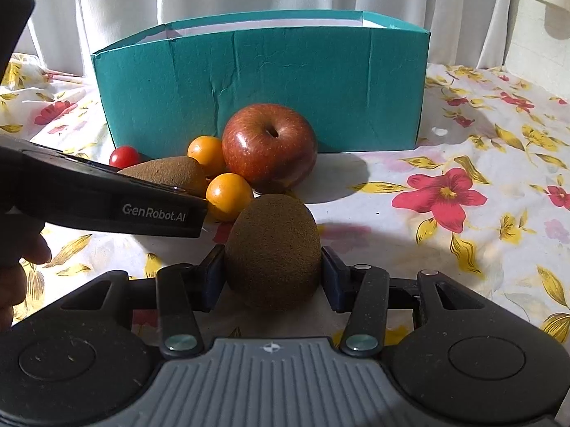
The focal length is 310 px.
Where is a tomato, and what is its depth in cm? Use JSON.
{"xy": [124, 157], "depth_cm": 24.5}
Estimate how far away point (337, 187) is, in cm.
22.5
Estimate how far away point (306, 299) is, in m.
0.120
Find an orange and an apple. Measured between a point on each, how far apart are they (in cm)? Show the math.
Orange: pixel (229, 192), depth ≈ 18.7 cm
Apple: pixel (268, 141), depth ≈ 19.4 cm
Difference across the image ≈ 4.0 cm
Depth difference = 19.4 - 18.7 = 0.7 cm
Distance = √(difference across the image² + depth difference²) = √(4.0² + 0.7²) = 4.1 cm
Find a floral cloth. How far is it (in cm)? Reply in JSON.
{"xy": [492, 204], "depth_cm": 19.3}
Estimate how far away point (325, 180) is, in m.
0.233
